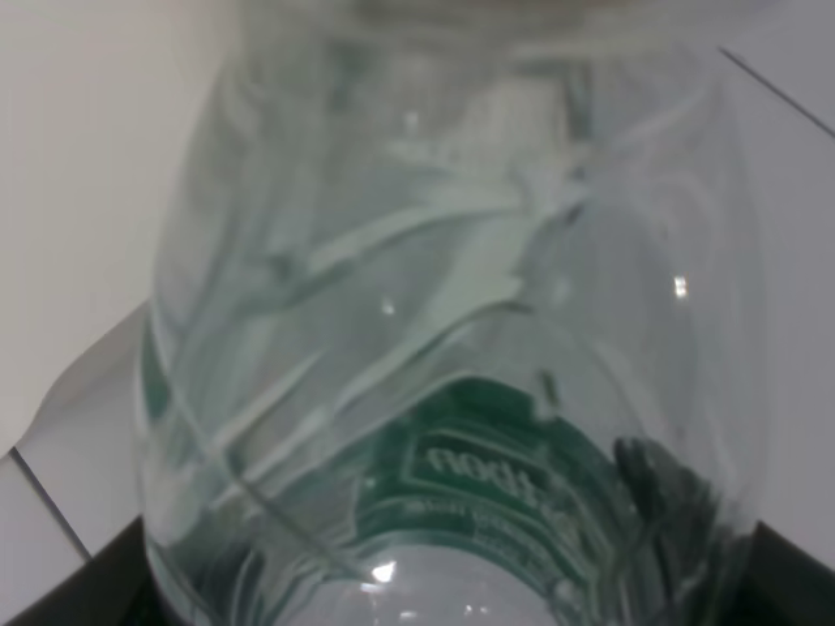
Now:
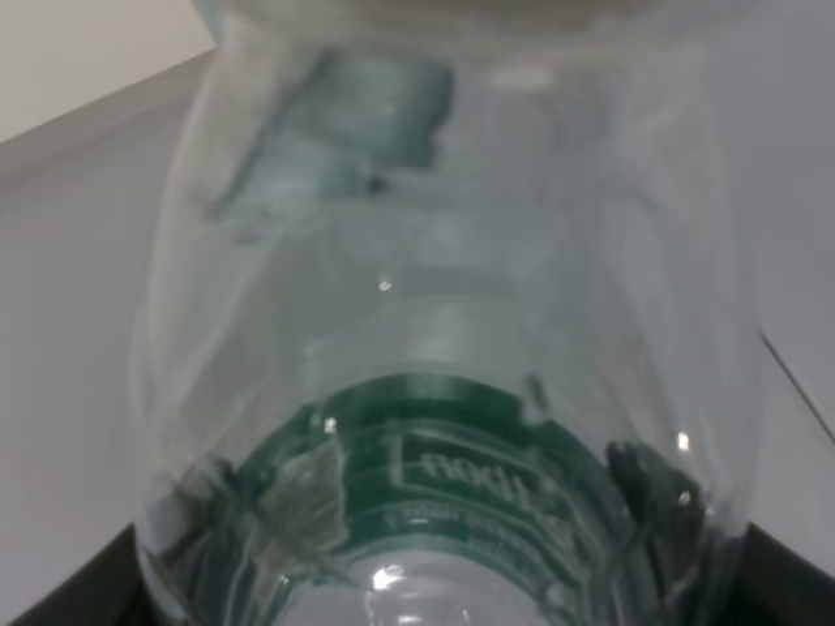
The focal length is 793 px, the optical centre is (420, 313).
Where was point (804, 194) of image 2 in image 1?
out of view
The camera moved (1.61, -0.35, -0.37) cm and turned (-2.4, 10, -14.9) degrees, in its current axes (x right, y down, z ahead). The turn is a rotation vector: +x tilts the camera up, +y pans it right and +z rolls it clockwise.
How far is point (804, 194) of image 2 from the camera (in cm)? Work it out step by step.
Match in image 1: out of view, so can't triangulate
Depth ≈ 35.2 cm
